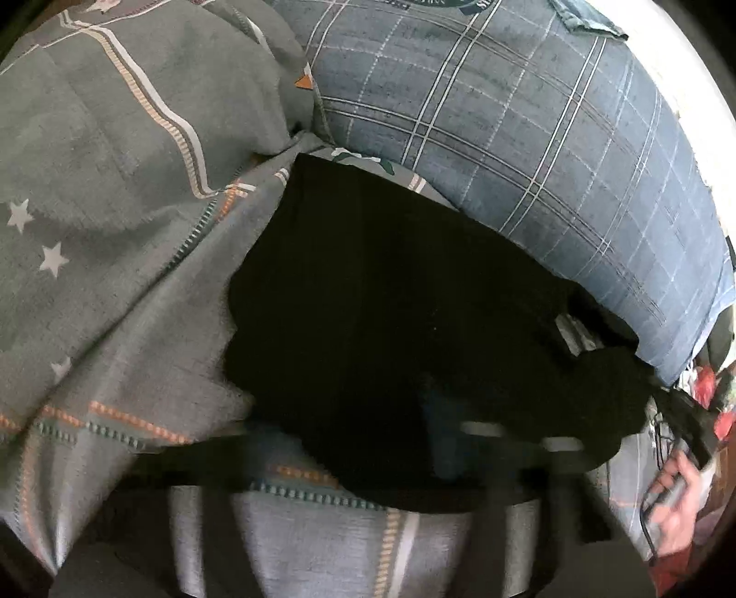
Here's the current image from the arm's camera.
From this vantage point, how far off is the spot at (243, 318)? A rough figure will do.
13 centimeters
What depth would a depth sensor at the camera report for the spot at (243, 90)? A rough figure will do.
17 centimeters
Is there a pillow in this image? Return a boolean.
True
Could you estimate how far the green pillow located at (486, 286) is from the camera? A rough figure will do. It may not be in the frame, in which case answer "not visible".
not visible
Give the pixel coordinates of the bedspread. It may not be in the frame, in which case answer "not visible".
(138, 285)
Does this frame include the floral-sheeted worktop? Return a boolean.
False
